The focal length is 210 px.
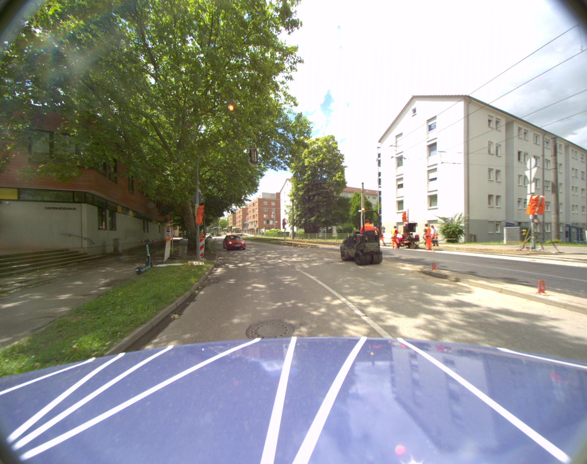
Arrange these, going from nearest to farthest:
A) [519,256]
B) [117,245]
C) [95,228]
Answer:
[519,256], [95,228], [117,245]

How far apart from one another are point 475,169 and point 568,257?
1330cm

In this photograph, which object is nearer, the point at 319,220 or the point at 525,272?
the point at 525,272

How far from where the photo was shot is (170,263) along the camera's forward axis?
10296 millimetres

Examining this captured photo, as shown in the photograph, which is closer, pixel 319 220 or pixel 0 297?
pixel 0 297

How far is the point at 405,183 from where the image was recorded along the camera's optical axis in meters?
25.2

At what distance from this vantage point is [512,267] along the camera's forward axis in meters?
8.04

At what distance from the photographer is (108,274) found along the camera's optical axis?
26.2 feet

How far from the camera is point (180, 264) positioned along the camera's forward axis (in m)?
9.97

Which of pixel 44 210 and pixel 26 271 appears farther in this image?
pixel 44 210

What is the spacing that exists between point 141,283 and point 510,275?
11993mm

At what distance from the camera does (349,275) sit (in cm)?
779

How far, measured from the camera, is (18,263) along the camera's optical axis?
8.56 m

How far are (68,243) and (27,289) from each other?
8.34 m

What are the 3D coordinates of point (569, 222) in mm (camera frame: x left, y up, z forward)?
(-40694, 1695, 30539)

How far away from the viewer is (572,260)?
9.25 m

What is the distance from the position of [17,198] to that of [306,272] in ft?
52.8

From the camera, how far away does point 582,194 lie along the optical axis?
3339 cm

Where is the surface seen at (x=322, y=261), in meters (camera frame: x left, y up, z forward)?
(-1.57, -1.52, 11.52)

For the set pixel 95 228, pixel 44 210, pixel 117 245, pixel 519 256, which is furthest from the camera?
pixel 117 245

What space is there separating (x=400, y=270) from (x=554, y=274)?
467 centimetres

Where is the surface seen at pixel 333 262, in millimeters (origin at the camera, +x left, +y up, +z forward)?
(-2074, -1513, 10975)

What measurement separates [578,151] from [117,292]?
190 ft
